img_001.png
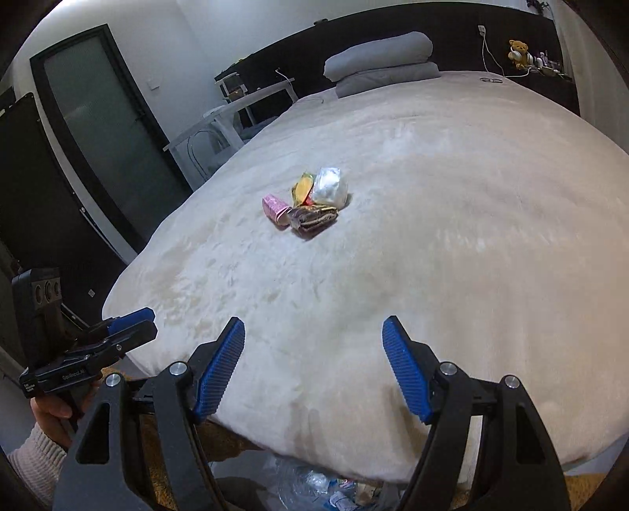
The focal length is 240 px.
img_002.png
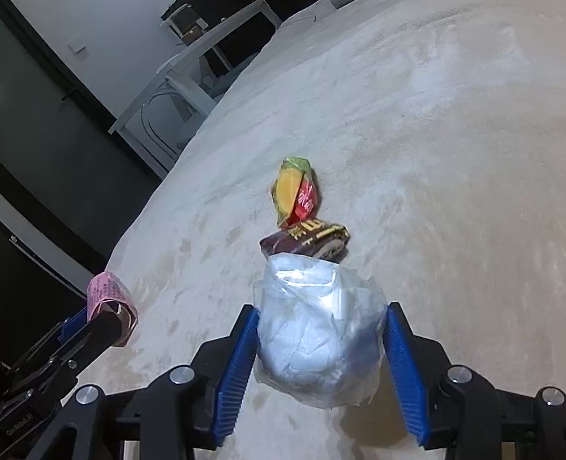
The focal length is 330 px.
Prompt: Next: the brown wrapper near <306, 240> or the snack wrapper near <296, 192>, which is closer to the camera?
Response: the brown wrapper

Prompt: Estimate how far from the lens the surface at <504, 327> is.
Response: about 0.133 m

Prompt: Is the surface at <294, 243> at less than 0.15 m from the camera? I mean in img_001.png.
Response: no

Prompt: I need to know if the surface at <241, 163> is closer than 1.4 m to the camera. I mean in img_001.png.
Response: yes

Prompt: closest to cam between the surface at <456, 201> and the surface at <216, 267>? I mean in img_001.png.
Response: the surface at <456, 201>

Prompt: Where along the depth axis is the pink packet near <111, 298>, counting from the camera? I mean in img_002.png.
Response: about 0.173 m

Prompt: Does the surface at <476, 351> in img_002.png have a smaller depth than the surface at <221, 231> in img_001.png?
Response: yes

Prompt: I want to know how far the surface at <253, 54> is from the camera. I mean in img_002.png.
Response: about 1.849 m

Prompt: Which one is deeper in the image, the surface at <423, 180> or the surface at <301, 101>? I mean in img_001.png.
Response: the surface at <301, 101>

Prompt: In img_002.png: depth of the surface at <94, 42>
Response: about 1.425 m

